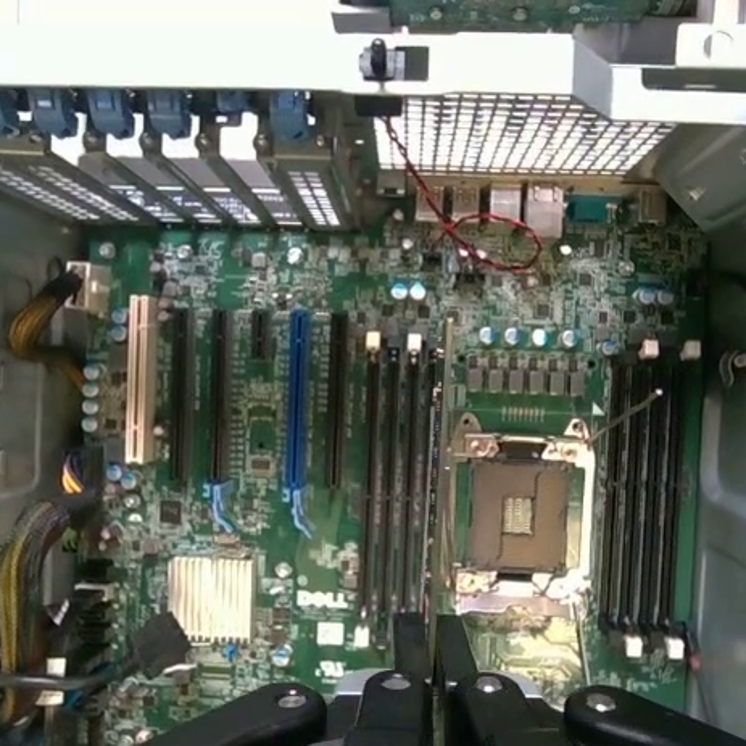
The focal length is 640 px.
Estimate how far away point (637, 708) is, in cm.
9.1
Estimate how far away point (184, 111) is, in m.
0.212
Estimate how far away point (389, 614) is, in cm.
33.1
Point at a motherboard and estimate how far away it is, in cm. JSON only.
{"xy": [355, 431], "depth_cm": 33.3}
